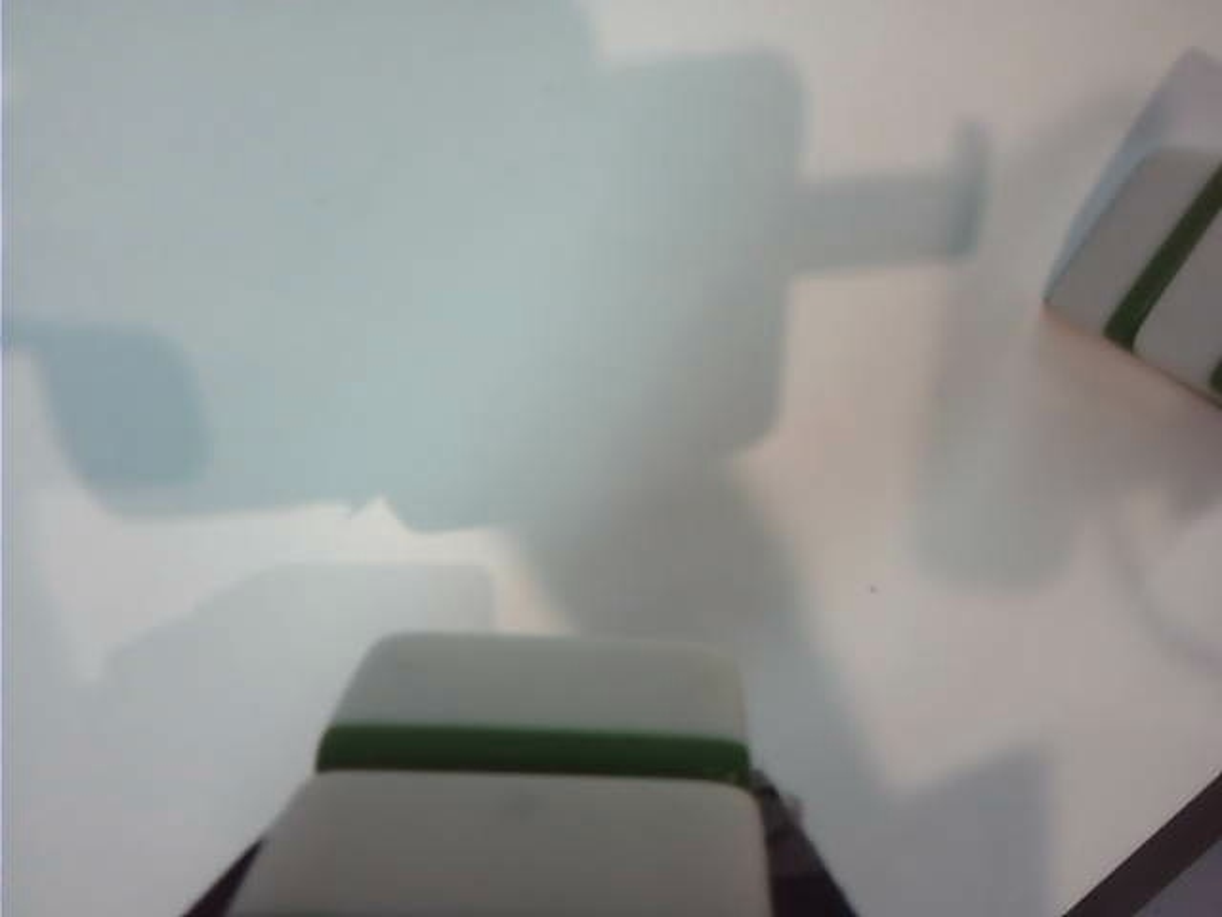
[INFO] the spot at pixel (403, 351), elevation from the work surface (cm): 0.0
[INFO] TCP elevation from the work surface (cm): 7.1
